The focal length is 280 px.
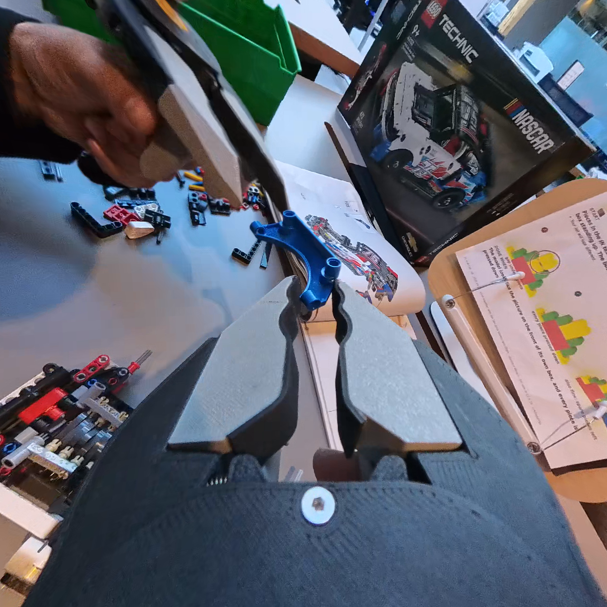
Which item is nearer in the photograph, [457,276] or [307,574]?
[307,574]

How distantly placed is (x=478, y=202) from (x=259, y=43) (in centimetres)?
49.6

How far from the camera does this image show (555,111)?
33.3 centimetres

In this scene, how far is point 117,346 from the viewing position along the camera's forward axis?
9.44 inches

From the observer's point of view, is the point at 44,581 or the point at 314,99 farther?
the point at 314,99

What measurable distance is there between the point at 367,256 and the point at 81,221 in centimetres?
31.8

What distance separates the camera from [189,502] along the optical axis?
0.05m

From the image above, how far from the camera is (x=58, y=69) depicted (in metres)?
0.19

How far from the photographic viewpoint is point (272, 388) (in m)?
0.08

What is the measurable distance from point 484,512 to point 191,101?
198 mm

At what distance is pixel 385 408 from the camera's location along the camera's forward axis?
7.0 cm

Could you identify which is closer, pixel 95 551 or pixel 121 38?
pixel 95 551

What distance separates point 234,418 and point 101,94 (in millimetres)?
214

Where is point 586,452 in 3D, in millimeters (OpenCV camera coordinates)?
(317, 168, 297)

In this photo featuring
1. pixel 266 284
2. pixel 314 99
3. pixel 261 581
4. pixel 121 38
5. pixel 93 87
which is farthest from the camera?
pixel 314 99

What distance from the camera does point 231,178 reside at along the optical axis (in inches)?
6.25

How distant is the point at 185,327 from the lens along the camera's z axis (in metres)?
0.27

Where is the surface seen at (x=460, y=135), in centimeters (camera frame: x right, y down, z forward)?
(24.6, -26.1, 43.8)

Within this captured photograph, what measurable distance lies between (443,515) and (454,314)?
363 millimetres

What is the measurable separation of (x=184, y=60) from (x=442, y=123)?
0.43 m

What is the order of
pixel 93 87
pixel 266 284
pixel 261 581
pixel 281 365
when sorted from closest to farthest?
pixel 261 581 < pixel 281 365 < pixel 93 87 < pixel 266 284

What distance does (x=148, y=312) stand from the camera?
0.26 meters

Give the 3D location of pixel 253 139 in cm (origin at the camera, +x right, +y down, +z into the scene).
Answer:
(-3.5, -11.6, 20.6)
